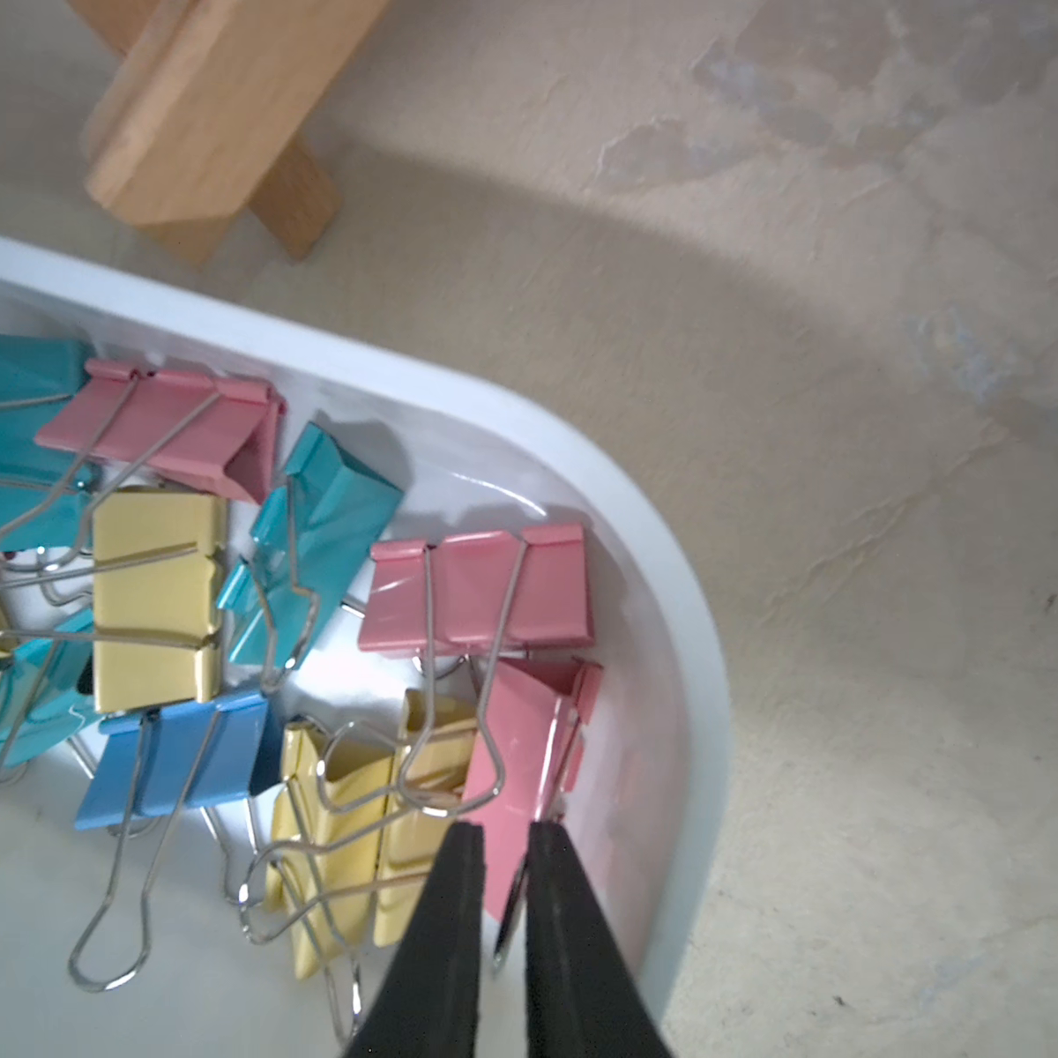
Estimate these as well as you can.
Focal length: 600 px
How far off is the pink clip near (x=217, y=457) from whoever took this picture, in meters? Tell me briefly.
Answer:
0.137 metres from the camera.
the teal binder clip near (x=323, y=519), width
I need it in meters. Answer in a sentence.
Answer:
I'd estimate 0.025 metres.
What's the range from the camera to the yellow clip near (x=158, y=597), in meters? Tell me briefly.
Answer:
Maybe 0.148 metres.
